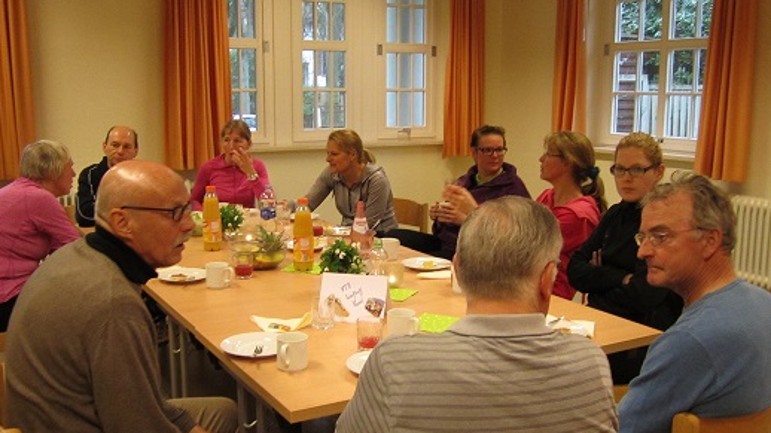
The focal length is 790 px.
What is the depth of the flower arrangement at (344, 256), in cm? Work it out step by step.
Endpoints: (318, 265), (364, 265)
Physical size ~ 17.9 cm
Size in pixels = 364 - 318 = 46 px
Depth = focal length * physical size / size in pixels = 790 * 17.9 / 46 = 307.4 cm
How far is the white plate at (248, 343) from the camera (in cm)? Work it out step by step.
Endpoints: (220, 345), (277, 345)
Physical size ~ 16.8 cm
Size in pixels = 277 - 220 = 57 px
Depth = focal length * physical size / size in pixels = 790 * 16.8 / 57 = 232.8 cm
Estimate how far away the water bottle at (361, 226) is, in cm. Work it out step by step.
Endpoints: (364, 202), (359, 250)
Physical size ~ 21.7 cm
Size in pixels = sqrt((364 - 359)**2 + (250 - 202)**2) = 48 px
Depth = focal length * physical size / size in pixels = 790 * 21.7 / 48 = 357.1 cm
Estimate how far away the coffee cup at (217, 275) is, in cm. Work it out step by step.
Endpoints: (205, 275), (233, 275)
Physical size ~ 11.1 cm
Size in pixels = 233 - 205 = 28 px
Depth = focal length * physical size / size in pixels = 790 * 11.1 / 28 = 313.2 cm
